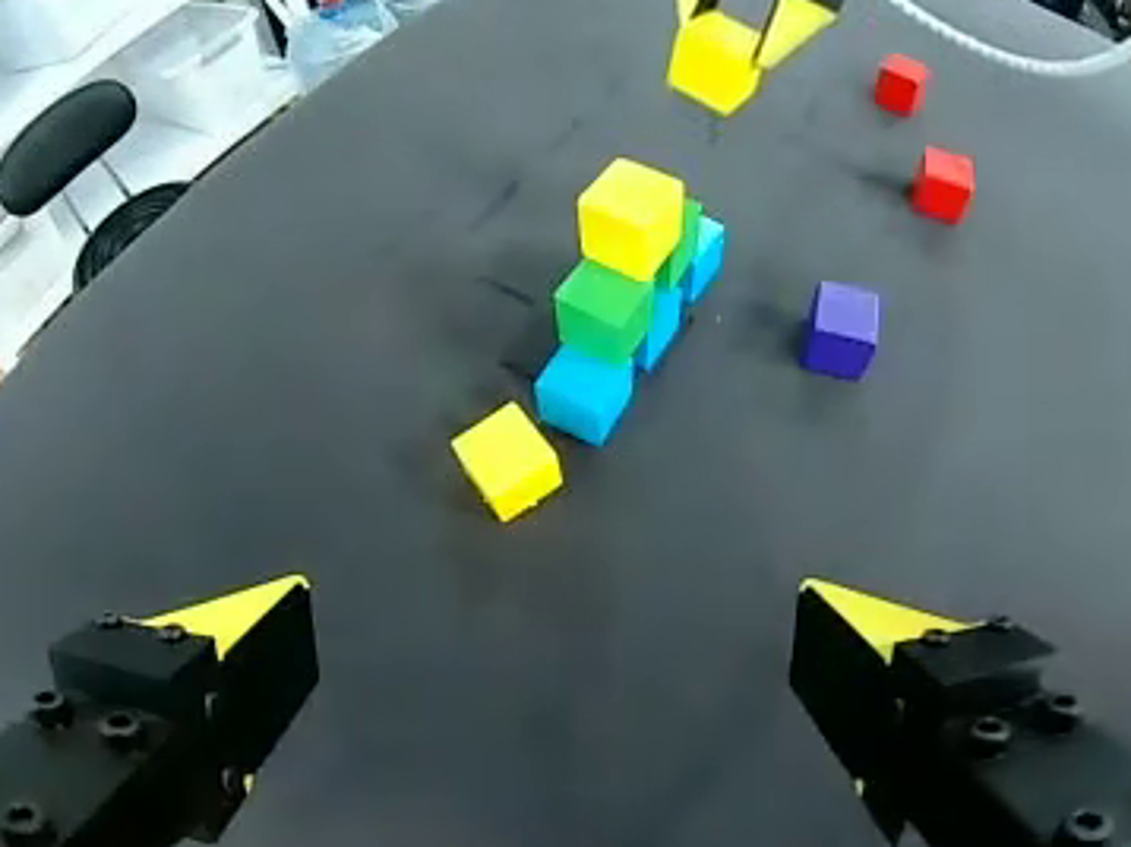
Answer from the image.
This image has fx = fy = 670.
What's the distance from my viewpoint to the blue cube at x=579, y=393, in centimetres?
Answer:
26.3 centimetres
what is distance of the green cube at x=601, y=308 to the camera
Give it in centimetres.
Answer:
25.0 centimetres
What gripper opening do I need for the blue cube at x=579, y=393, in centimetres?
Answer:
3.6 centimetres
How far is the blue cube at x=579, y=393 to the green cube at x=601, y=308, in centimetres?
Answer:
3.6 centimetres
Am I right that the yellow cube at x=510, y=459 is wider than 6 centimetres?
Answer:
no
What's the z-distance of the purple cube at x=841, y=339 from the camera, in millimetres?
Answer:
272 millimetres
